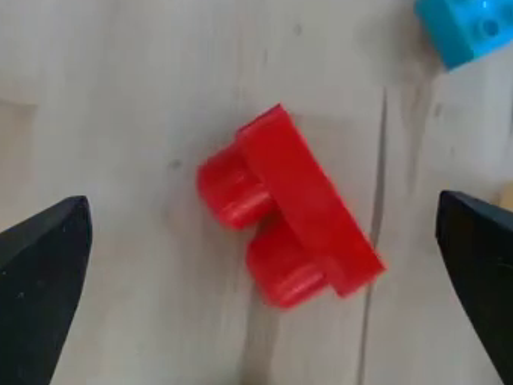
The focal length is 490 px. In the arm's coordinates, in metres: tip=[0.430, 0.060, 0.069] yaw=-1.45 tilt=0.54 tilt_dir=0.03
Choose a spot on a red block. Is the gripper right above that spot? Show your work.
Red block: pixel (264, 181)
Where the gripper would land: (251, 222)
Offset right in the image ≈ 0.003 m
Offset up in the image ≈ 0.013 m
Image right, in the arm's axes = (cos(yaw), sin(yaw)) = (cos(-1.45), sin(-1.45)) = (0.121, -0.993)
Image up, in the arm's axes = (-sin(yaw), cos(yaw)) = (0.993, 0.121)
Move = offset right · image right + offset up · image up = 0.003 · (0.121, -0.993) + 0.013 · (0.993, 0.121) = (0.013, -0.001) m
New position = tip + move = (0.430, 0.060) + (0.013, -0.001) = (0.443, 0.059) m
Length of the move = √(0.013² + (-0.001)²) = 0.013 m
Lined up (within 0.02 m)? 0.013 < 0.02, so yes
